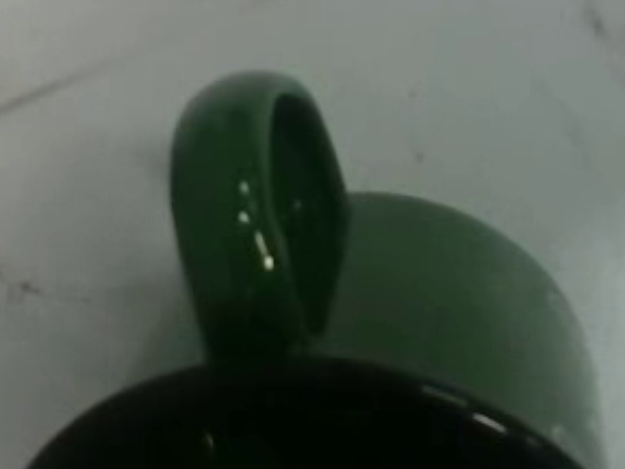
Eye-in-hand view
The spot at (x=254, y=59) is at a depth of 0.25 meters.
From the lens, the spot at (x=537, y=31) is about 0.24 meters away.
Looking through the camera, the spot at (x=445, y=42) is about 0.25 meters away.
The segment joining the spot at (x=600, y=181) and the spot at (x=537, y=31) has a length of 0.03 meters.
